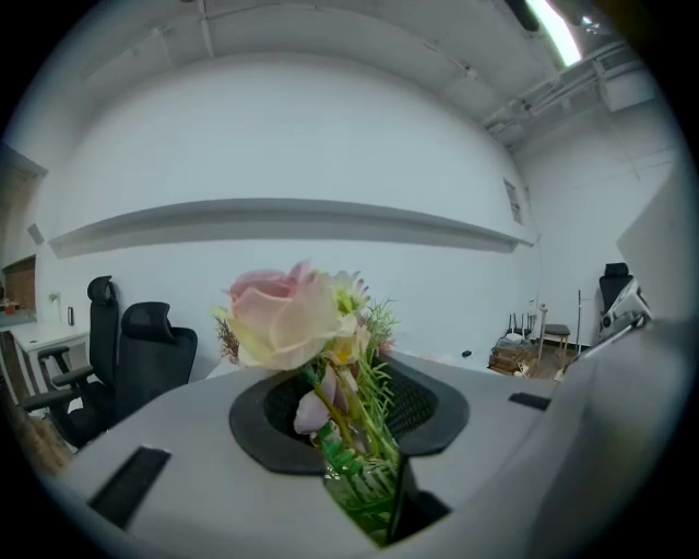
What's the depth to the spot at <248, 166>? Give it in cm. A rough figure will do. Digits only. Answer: 62
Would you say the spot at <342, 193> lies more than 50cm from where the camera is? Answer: yes
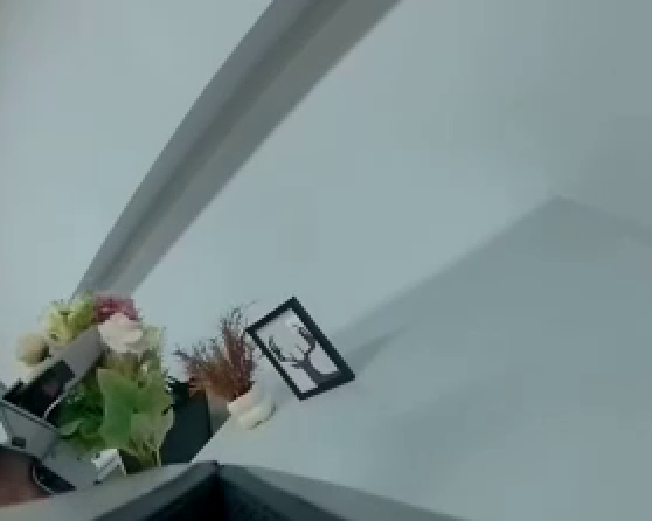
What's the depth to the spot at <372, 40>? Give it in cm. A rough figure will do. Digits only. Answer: 80
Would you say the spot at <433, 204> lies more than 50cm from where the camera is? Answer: yes
